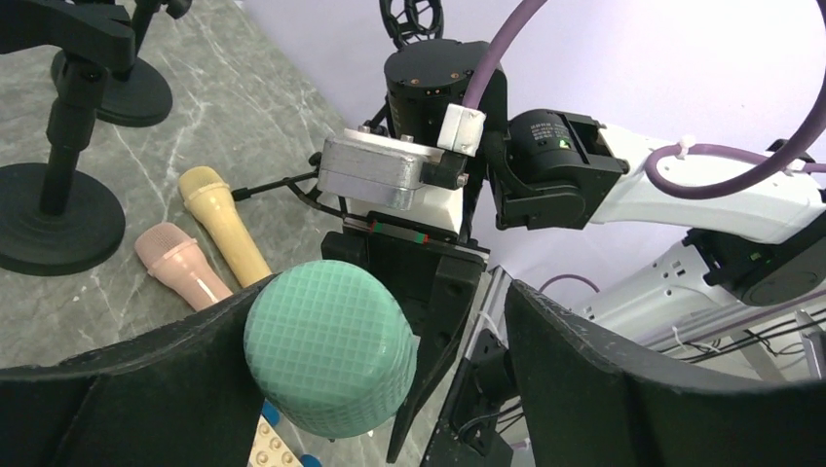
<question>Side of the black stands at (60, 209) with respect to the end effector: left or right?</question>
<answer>Left.</answer>
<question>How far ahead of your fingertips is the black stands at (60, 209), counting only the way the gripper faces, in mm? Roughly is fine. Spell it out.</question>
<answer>One hundred fifty-eight millimetres.</answer>
